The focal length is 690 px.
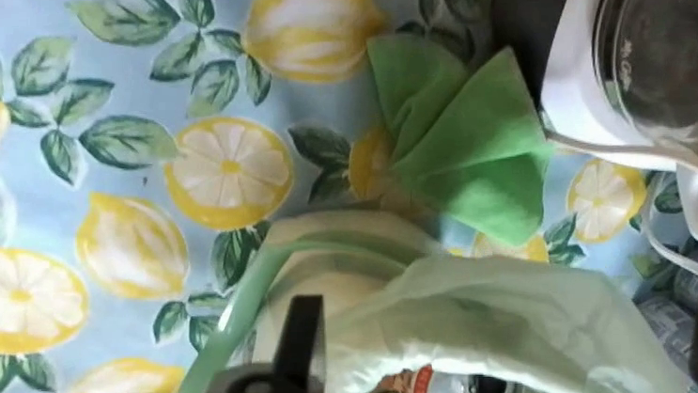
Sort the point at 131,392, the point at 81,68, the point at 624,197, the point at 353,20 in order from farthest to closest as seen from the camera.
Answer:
1. the point at 624,197
2. the point at 131,392
3. the point at 353,20
4. the point at 81,68

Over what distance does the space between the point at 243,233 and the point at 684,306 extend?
1.236ft

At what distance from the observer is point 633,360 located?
27.9cm

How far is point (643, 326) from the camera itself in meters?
0.284

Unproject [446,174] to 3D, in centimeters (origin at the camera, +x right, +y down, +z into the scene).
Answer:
(6.4, -1.4, 45.0)

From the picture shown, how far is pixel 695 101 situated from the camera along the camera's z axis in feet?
1.368

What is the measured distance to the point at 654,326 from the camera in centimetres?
55.7

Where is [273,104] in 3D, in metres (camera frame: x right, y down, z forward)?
(-0.045, -0.055, 0.426)

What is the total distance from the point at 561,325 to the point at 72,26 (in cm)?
29.4

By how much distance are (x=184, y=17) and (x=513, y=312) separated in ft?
0.799

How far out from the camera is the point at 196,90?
0.412 metres

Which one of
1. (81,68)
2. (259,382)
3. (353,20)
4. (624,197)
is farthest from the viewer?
(624,197)

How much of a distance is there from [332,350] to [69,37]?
23.4cm

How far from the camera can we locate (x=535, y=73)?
17.05 inches

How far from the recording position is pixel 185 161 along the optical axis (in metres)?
0.426

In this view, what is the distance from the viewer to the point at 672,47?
41.5 centimetres

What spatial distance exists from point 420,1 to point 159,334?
27.5 centimetres

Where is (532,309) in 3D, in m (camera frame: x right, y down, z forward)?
(0.077, 0.048, 0.284)

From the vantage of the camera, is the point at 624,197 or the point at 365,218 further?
the point at 624,197

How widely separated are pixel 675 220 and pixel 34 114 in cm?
47.2

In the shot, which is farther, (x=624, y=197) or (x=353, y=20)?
(x=624, y=197)

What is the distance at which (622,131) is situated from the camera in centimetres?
42.9
